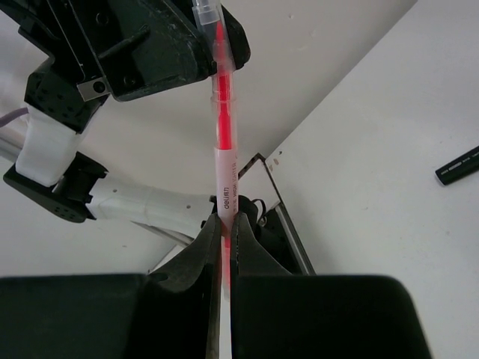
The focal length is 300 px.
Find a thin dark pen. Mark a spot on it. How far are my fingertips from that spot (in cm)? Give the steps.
Where the fingertips would meet: pixel (230, 219), depth ≈ 14.9 cm
Thin dark pen: pixel (457, 167), depth ≈ 33.7 cm
Ahead = object depth − fingertip depth = 33.7 − 14.9 = 18.8 cm
Right of the fingertips ≈ 25.5 cm
Down from the fingertips ≈ -3.6 cm
Total distance = √(ahead² + right² + down²) = √(18.8² + 25.5² + (-3.6)²) = 31.9 cm
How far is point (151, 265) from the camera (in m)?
0.921
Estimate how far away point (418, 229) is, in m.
0.347
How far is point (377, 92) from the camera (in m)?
0.537
